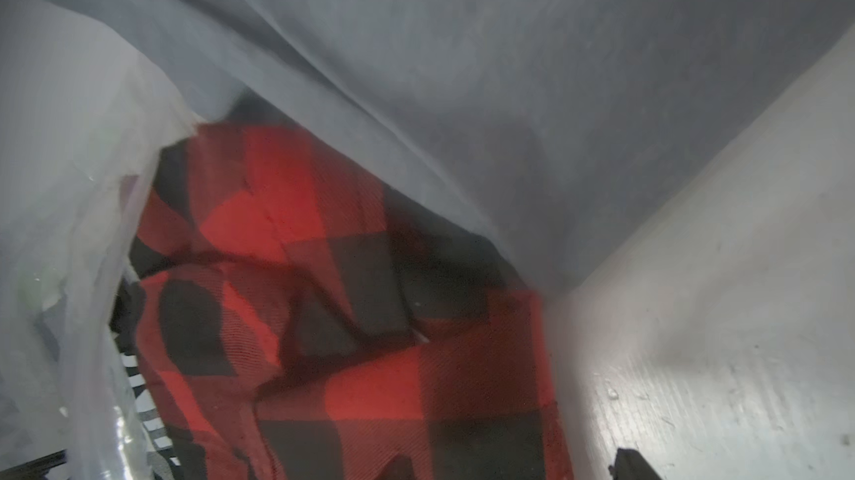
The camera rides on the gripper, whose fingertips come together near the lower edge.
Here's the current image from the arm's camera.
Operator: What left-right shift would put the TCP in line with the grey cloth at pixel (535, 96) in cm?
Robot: right: 1.1 cm
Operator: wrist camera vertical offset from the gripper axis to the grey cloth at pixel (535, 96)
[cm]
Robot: up: 8.7 cm
